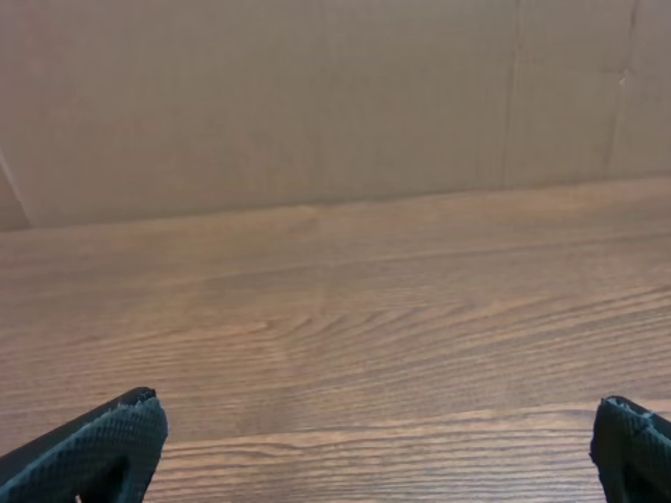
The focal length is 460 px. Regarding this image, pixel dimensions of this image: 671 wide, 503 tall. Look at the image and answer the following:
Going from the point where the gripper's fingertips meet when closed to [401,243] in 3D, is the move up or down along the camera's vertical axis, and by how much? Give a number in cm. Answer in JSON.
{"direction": "up", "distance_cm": 4.2}

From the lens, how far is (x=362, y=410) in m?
0.306

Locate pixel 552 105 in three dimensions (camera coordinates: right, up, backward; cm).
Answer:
(27.6, 18.6, -54.9)

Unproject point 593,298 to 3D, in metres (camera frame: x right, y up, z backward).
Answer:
(0.227, -0.041, -0.377)

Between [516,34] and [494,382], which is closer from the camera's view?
[494,382]

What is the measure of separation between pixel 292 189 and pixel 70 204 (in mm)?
296

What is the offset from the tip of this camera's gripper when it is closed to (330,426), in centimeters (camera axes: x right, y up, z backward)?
(-1.1, -8.1, -20.4)

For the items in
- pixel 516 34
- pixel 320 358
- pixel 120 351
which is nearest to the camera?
pixel 320 358

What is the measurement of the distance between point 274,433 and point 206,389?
0.073 metres

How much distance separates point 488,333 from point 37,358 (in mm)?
374

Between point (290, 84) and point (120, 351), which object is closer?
point (120, 351)

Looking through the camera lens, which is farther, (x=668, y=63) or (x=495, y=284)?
(x=668, y=63)

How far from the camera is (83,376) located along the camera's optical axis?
37.3cm

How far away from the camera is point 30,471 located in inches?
2.56

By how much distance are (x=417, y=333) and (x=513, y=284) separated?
0.114 m

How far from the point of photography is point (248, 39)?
526mm

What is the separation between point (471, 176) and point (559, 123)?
5.12 inches

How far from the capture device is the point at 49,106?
57.4cm

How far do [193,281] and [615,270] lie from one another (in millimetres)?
417

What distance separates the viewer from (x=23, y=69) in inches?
21.80

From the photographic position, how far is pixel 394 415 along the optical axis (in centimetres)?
29.9

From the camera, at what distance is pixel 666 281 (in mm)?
383

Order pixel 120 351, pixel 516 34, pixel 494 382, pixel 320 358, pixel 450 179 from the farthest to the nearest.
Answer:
pixel 450 179, pixel 516 34, pixel 120 351, pixel 320 358, pixel 494 382

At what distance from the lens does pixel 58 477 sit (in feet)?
0.228

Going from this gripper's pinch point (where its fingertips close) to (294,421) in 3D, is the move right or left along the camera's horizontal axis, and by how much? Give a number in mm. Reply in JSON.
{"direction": "left", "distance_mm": 35}

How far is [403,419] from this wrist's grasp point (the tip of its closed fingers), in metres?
0.217

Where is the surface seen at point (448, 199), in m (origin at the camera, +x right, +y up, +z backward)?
(0.149, 0.069, -0.587)
